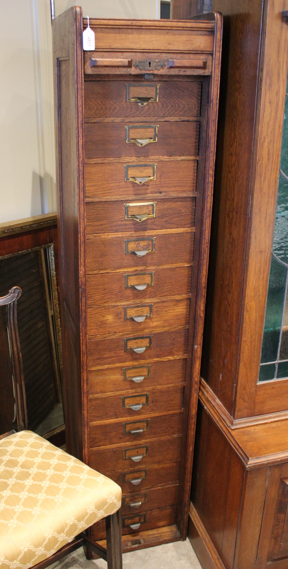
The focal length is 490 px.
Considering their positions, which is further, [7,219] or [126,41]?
[7,219]

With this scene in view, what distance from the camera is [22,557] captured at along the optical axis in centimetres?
125

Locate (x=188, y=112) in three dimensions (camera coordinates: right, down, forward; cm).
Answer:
(13, -50, 141)

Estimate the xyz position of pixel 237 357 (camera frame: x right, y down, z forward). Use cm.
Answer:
(29, 22, 149)

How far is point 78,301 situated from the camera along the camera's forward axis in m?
1.48

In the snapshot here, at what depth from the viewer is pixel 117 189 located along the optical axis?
1.41 m

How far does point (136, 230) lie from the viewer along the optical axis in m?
1.47

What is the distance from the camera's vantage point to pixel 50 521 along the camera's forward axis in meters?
1.30

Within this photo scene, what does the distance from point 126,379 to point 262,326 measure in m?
0.48

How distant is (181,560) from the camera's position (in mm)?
1841

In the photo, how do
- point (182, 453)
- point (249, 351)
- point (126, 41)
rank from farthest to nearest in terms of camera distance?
point (182, 453) → point (249, 351) → point (126, 41)

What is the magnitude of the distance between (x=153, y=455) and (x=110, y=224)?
88 cm

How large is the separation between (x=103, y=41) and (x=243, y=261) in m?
0.70

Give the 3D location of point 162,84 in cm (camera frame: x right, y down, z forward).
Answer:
(5, -56, 136)

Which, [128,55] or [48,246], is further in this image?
[48,246]

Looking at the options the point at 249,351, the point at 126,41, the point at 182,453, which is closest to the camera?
the point at 126,41

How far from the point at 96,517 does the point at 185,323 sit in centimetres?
65

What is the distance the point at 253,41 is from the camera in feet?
4.13

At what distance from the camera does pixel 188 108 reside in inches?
55.5

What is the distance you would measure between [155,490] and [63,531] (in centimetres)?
58

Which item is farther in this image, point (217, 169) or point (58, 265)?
point (58, 265)

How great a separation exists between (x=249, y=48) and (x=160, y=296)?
76 cm

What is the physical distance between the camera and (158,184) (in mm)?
1447
